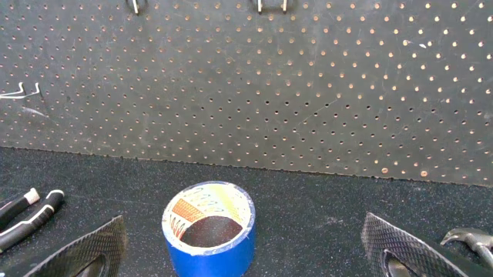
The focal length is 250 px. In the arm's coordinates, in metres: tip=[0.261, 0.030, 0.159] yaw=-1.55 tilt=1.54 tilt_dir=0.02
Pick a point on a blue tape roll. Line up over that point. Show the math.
Blue tape roll: pixel (209, 230)
Going straight down, the gripper lands: below the picture
Gap right in the picture ~ -0.043 m
Gap up in the picture ~ 0.124 m
Picture right, in the arm's axes = (cos(yaw), sin(yaw)) = (cos(-1.55), sin(-1.55)) = (0.021, -1.000)
Picture up, in the arm's axes = (-sin(yaw), cos(yaw)) = (1.000, 0.021)
Move = gap right * picture right + gap up * picture up = -0.043 * (0.021, -1.000) + 0.124 * (1.000, 0.021) = (0.123, 0.046) m
New position = tip + move = (0.261, 0.030) + (0.123, 0.046) = (0.384, 0.076) m
Distance to move = sqrt(0.123**2 + 0.046**2) = 0.131 m
Lined up already (within 0.02 m)? 0.131 >= 0.02, so no
